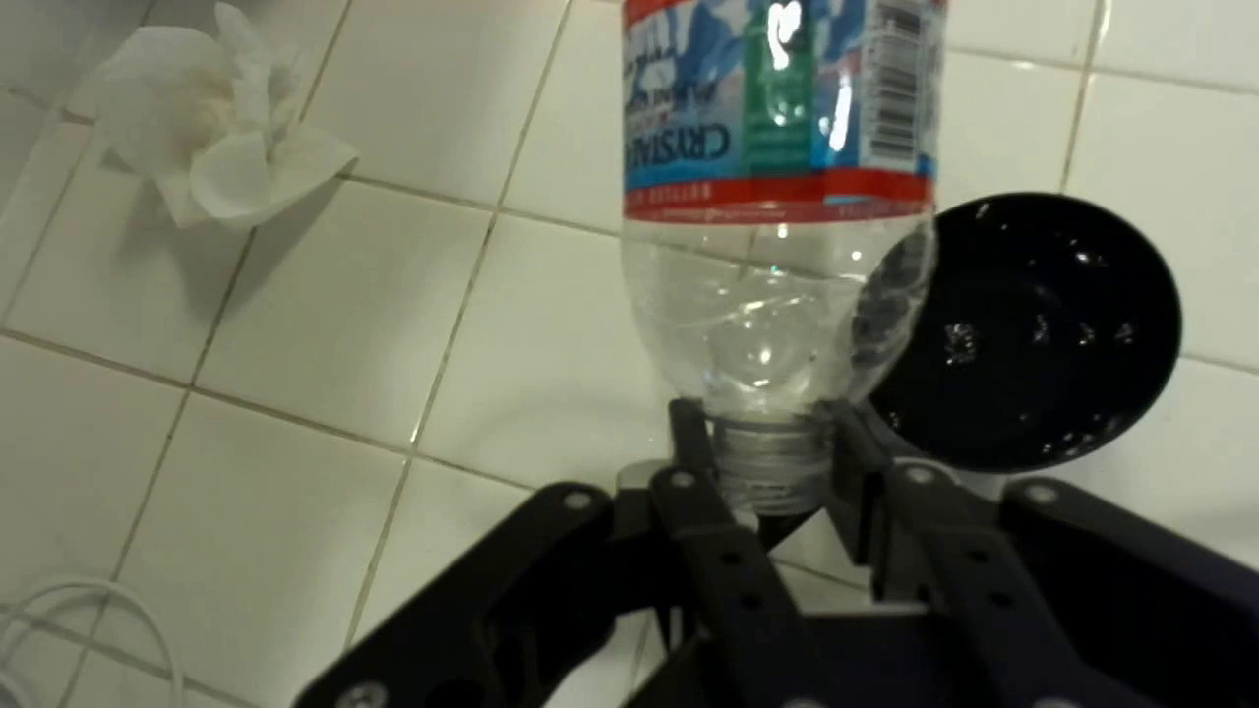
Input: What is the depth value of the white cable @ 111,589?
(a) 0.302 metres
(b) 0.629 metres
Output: a
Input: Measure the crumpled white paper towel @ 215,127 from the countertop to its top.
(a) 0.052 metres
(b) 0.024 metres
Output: a
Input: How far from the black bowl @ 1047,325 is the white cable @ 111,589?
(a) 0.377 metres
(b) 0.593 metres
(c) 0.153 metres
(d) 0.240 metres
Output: a
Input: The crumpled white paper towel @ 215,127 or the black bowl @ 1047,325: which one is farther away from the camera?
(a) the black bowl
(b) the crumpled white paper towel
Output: b
